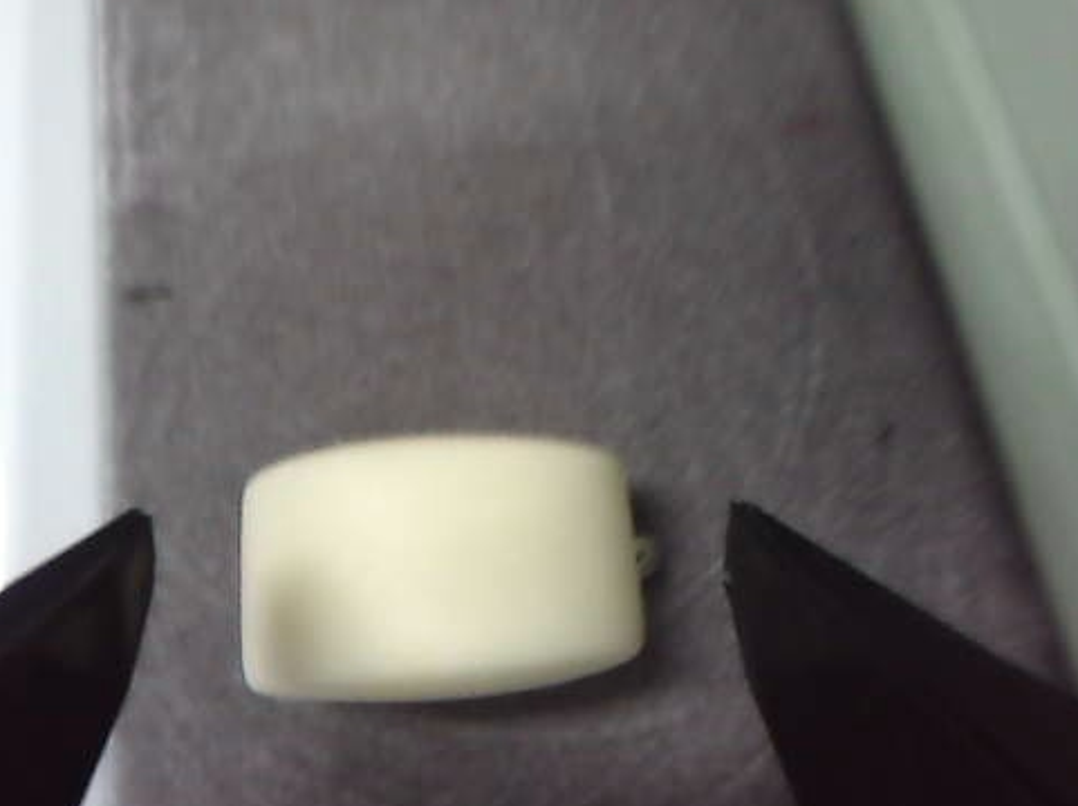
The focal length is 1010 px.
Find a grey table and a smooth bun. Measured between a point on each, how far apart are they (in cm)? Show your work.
Grey table: at (489, 99), depth ≈ 21.0 cm
Smooth bun: at (440, 567), depth ≈ 14.2 cm
Difference in the image plane ≈ 8.0 cm
Depth difference = 21.0 - 14.2 = 6.8 cm
Distance = sqrt(difference in the image plane^2 + depth difference^2) = sqrt(8.0^2 + 6.8^2) = 10.5 cm
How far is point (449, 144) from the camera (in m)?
0.206
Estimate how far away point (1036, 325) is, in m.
0.140
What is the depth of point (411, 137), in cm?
20.6
